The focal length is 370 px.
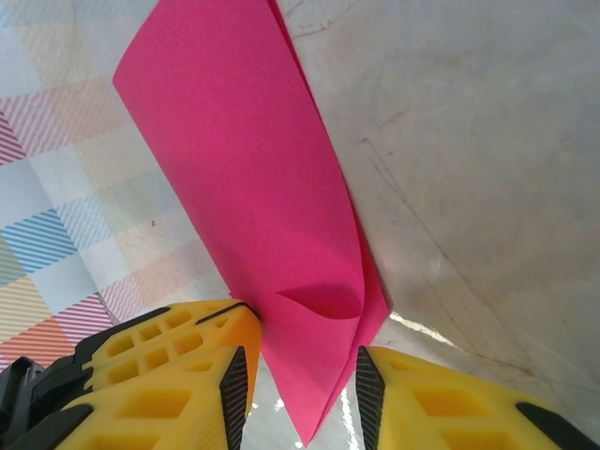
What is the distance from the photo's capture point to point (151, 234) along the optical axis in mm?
230

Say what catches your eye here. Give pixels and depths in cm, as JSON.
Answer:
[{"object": "paper", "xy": [253, 187], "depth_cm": 11.6}]

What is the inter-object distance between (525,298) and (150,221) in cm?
19.9

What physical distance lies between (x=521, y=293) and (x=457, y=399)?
23 mm

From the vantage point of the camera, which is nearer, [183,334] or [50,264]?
[183,334]

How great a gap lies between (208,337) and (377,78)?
0.111 metres

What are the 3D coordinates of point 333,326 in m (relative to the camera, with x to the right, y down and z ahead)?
(0.012, 0.032, 0.116)

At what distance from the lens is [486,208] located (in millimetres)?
66

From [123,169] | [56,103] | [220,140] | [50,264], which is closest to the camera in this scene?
[220,140]

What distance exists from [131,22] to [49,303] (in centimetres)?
64.6

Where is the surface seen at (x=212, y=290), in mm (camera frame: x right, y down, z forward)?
(-44, 34, 193)

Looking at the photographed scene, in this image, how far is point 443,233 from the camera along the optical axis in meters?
0.074

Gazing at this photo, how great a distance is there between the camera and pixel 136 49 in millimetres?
130

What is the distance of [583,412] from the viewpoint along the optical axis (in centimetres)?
7.0

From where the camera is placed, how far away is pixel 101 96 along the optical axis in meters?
0.183

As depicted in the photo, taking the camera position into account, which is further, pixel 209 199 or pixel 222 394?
pixel 209 199

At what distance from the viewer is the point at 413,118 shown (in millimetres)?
68

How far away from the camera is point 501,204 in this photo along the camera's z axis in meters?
0.063
